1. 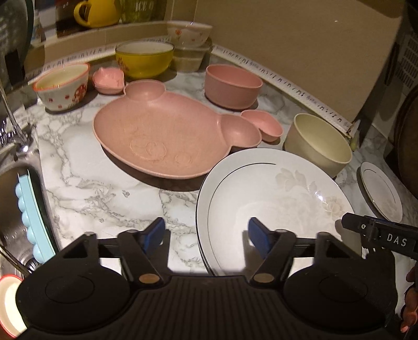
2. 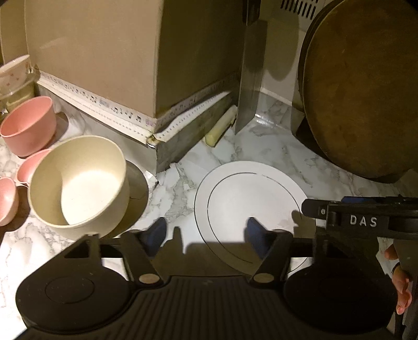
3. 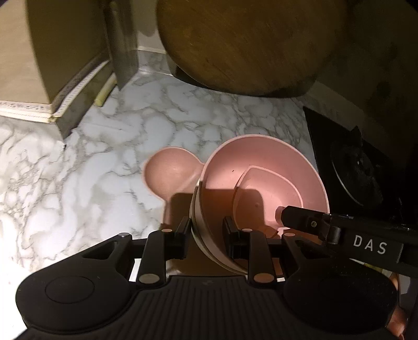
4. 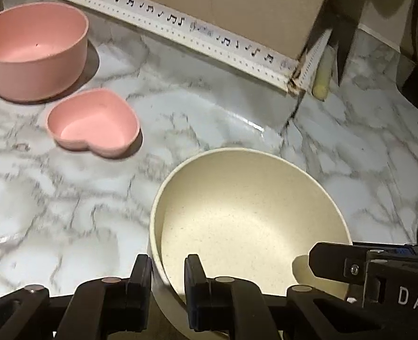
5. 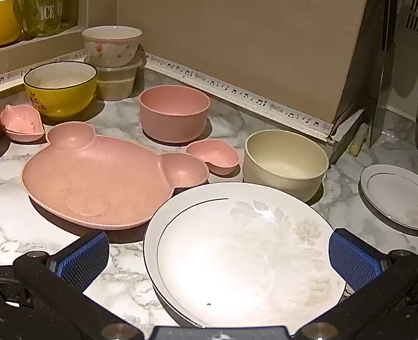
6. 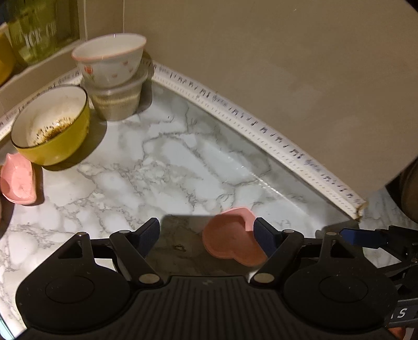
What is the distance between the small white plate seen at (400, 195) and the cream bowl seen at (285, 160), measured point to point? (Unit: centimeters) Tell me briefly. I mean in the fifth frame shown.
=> Somewhere around 19.7 centimetres.
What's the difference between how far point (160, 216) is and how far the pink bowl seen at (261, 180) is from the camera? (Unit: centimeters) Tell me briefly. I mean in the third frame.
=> I'd say 8.1 centimetres.
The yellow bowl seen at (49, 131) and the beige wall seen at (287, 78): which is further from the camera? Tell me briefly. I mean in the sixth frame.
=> the yellow bowl
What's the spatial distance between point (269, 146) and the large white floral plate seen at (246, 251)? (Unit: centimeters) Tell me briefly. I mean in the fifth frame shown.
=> About 17.4 centimetres.
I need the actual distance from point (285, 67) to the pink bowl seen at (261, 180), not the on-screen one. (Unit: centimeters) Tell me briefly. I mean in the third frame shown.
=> roughly 31.8 centimetres
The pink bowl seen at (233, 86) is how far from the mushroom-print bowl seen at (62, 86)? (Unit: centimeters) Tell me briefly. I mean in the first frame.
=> Best guess: 28.5 centimetres.
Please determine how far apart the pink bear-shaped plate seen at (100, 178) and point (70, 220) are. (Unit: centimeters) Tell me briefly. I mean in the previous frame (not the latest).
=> Around 10.7 centimetres.
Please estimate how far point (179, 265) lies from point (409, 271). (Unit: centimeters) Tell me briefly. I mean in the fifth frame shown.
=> My estimate is 27.1 centimetres.
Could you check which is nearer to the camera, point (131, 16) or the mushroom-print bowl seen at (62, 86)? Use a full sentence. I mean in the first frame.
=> The mushroom-print bowl seen at (62, 86) is closer to the camera.
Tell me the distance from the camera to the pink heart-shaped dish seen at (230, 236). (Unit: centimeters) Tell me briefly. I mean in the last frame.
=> 20.4 centimetres from the camera.
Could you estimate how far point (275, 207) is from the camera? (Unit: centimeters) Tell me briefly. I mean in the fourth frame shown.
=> Its depth is about 20.9 centimetres.
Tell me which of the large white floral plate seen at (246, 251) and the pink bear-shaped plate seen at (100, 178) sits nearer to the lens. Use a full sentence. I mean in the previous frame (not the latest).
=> It looks like the large white floral plate is nearer.
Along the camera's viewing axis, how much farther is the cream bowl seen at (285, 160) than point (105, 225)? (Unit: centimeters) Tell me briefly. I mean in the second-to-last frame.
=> My estimate is 15.6 centimetres.
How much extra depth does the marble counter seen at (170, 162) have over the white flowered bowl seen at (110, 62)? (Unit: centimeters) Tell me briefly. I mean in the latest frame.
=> Just about 7.3 centimetres.
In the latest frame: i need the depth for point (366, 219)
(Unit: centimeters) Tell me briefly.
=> The camera is 27.4 centimetres from point (366, 219).
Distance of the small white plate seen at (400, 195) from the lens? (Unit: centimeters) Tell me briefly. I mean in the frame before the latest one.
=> Roughly 47.3 centimetres.
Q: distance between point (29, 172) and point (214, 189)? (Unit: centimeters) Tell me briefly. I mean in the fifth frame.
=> Roughly 22.9 centimetres in a straight line.
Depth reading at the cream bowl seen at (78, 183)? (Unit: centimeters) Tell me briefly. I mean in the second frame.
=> I'd estimate 21.2 centimetres.
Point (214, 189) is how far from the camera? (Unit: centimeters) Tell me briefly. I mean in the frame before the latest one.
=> Maybe 39.3 centimetres.
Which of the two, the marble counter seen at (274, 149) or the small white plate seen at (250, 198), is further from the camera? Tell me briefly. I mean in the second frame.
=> My answer is the marble counter.
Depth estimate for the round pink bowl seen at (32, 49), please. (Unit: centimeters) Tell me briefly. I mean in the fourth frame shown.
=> 32.7 centimetres, roughly.
